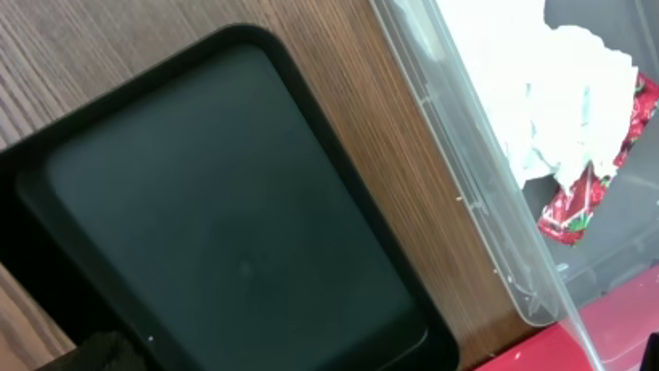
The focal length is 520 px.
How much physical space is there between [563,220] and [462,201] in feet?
0.239

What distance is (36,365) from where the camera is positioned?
0.357 metres

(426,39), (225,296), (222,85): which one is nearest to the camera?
(426,39)

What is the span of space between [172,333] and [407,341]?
0.536 feet

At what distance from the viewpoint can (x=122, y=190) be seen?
13.21 inches

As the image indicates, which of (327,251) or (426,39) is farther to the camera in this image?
(327,251)

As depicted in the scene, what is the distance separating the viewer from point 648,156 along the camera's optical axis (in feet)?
1.237

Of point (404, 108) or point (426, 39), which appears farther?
point (404, 108)

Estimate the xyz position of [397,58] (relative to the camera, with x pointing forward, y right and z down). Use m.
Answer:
(0.339, 0.045, -0.084)

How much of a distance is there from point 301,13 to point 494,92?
0.131 metres

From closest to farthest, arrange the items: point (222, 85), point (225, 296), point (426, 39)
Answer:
point (426, 39) < point (222, 85) < point (225, 296)

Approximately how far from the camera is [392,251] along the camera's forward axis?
0.366m

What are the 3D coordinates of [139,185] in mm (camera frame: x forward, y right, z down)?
(336, -116, 0)

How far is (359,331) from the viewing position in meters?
0.378

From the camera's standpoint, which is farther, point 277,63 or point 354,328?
point 354,328

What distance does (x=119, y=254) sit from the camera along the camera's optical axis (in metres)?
0.345

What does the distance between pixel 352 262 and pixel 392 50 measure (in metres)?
0.147

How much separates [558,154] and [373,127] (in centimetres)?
12.6

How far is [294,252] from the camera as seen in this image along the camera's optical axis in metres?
0.359

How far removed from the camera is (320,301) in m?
0.370

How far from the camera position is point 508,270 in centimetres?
38.5

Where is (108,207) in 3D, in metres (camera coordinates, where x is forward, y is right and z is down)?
(0.337, -0.134, 0.014)

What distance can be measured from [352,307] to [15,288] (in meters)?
0.212
